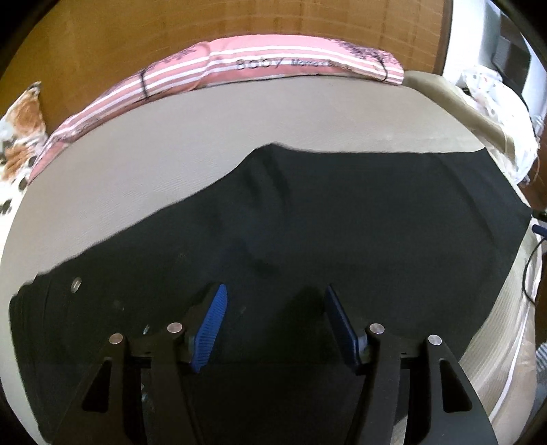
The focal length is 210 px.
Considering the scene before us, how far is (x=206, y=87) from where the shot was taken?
33.7cm

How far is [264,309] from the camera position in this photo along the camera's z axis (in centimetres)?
12.1

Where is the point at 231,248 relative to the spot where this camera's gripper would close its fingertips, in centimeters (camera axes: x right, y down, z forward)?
(-2.8, -2.3, 0.9)

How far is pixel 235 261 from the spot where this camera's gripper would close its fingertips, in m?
0.030

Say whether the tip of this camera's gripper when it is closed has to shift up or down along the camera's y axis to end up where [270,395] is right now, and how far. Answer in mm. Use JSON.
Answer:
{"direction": "down", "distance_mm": 54}

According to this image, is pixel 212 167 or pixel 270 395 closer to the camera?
pixel 270 395

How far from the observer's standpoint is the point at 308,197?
0.542ft

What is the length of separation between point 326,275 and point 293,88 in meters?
0.358

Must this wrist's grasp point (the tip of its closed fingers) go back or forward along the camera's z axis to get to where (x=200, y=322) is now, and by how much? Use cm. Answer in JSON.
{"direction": "back", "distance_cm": 5.1}

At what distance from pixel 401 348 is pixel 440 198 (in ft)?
0.640

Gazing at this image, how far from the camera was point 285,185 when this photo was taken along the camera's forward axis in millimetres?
168

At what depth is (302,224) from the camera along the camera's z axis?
0.152 metres

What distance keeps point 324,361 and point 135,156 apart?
0.985 ft

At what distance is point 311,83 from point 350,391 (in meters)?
0.475

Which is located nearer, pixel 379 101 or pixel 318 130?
pixel 318 130

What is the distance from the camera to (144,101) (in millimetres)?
307

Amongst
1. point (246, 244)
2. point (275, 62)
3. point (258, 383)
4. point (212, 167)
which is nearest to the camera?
point (258, 383)

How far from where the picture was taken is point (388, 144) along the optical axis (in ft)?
0.798

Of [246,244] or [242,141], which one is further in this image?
[242,141]

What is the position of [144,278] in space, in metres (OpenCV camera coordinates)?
(-0.090, 0.033, 0.124)

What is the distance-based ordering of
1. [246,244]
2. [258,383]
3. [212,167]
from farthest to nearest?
[212,167]
[246,244]
[258,383]

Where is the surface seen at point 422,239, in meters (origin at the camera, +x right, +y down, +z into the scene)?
(0.129, 0.007, 0.151)

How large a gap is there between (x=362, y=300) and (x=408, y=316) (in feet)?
0.127

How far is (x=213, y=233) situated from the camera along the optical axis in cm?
14.3

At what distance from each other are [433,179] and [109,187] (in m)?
0.398

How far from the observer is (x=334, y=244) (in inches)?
5.73

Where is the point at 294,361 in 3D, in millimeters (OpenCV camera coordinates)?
(11, 74, 104)
